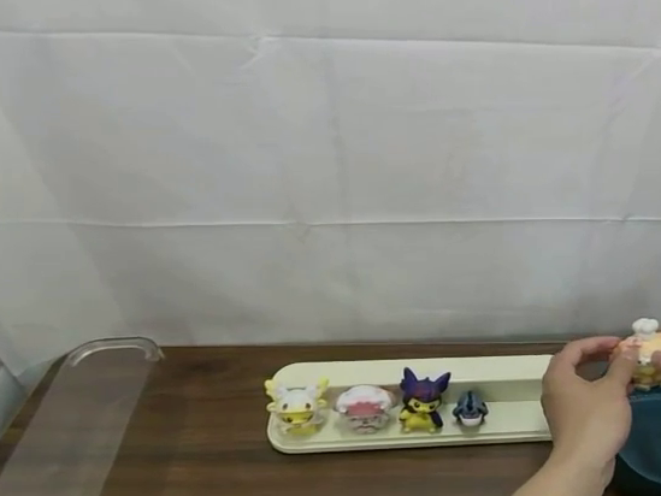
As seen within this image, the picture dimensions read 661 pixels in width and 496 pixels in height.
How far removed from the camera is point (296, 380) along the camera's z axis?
23.45 inches

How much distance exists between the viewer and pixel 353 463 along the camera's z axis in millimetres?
598

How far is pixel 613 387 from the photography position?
1.415 feet

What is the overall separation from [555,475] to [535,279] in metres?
0.306

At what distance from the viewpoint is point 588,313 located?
2.167 feet

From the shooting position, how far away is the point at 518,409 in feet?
1.891

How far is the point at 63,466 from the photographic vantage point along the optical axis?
614 millimetres

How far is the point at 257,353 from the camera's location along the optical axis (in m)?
0.727

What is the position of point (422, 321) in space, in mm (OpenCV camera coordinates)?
(103, 95, 704)

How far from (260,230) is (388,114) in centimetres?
18.9

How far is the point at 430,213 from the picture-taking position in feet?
2.029

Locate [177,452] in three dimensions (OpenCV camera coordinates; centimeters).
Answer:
(-14.1, 21.9, 63.6)

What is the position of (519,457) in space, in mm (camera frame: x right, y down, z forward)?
(182, 234, 570)

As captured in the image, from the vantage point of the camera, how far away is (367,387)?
0.575m
